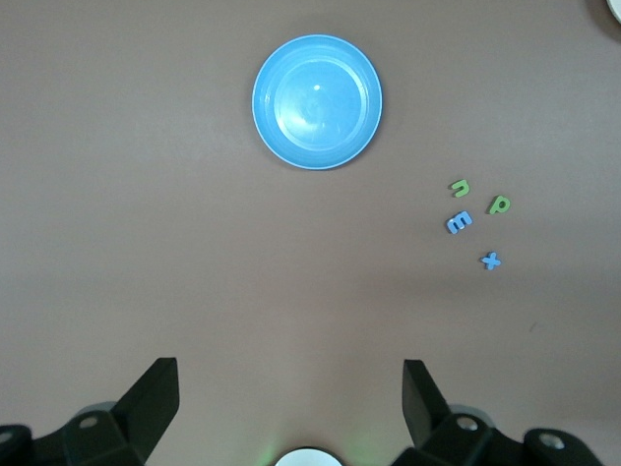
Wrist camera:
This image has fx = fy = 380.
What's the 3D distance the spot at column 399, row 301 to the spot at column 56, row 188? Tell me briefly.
0.623 meters or so.
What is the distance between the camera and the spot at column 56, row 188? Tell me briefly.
I'd estimate 0.659 meters.
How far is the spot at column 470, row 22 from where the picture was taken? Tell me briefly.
0.575 meters.
